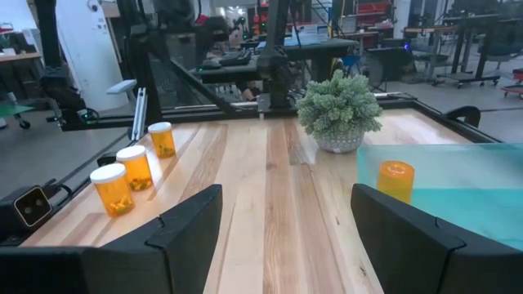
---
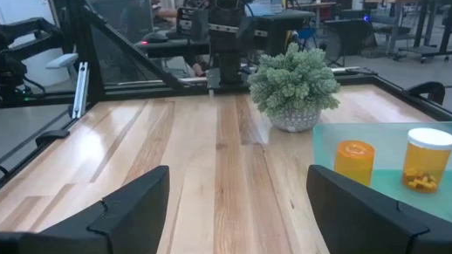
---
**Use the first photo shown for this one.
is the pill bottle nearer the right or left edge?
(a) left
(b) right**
a

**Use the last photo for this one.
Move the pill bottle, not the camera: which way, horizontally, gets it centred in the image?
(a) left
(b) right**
a

